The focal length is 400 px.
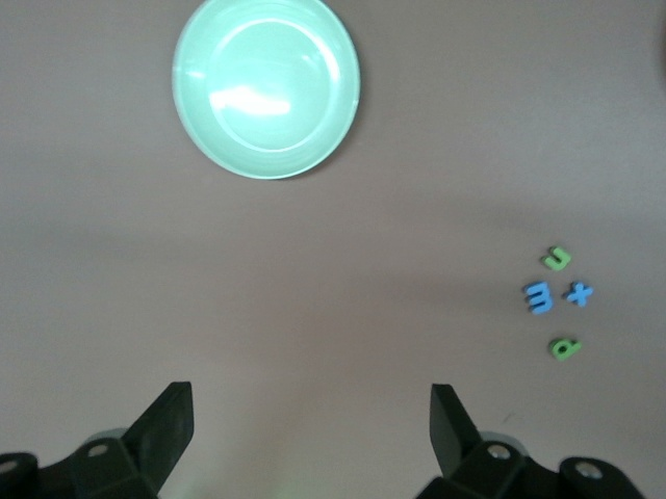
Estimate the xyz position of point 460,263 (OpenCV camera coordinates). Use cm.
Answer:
(15.1, 1.2, 48.9)

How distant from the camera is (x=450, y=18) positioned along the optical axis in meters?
0.424

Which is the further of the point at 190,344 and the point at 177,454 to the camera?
the point at 190,344

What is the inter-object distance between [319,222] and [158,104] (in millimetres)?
232

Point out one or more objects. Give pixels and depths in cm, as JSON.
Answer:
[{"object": "green plate", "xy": [265, 88], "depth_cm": 44.9}]

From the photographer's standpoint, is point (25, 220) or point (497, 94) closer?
point (497, 94)

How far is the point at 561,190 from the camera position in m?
0.461

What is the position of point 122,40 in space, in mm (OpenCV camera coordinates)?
(-241, -241, 450)

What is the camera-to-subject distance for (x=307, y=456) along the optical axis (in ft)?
1.881

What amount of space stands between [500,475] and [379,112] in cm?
41.5

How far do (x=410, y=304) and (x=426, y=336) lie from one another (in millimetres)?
49

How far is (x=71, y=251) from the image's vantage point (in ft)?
1.698

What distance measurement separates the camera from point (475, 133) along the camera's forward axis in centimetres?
45.1

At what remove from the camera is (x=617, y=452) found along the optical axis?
54.1 centimetres

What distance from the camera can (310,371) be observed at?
1.768 feet

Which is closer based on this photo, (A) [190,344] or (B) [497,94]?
(B) [497,94]

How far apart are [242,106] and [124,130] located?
0.486 ft

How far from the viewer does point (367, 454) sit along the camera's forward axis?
56.6 cm
